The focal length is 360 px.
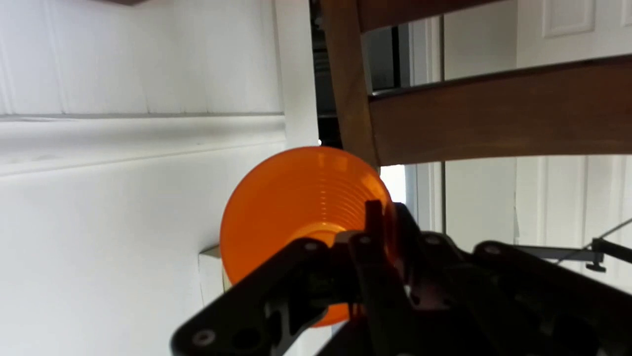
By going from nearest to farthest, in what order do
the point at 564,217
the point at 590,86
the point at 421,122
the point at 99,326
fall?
the point at 590,86 < the point at 421,122 < the point at 99,326 < the point at 564,217

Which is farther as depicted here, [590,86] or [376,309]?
[590,86]

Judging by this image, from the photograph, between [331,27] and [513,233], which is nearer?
[331,27]

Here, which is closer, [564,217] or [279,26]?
[279,26]

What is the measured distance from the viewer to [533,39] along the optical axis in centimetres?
113.1

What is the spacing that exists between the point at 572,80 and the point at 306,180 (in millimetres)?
229

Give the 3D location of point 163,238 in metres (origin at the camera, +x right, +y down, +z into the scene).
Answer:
(-0.205, 0.077, 0.480)

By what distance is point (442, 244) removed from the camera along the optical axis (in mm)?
124

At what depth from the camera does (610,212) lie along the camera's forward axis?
4.034ft

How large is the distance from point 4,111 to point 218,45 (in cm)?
29.0

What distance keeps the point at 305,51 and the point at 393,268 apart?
0.711m

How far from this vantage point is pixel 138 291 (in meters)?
0.454

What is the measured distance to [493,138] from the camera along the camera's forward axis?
31.7 cm

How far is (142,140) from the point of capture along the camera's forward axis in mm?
438

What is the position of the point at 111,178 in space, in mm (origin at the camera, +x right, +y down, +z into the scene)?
(-232, -1, 409)

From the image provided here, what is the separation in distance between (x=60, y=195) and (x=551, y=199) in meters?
1.430

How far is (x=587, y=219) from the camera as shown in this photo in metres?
1.261

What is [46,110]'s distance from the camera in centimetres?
34.8

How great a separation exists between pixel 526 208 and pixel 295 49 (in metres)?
1.081

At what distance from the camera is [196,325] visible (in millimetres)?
86

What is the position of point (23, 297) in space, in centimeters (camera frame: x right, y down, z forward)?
(-27.7, 11.1, 34.2)

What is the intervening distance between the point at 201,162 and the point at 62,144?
0.619ft

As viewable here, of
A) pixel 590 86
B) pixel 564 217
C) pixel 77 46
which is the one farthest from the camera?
pixel 564 217
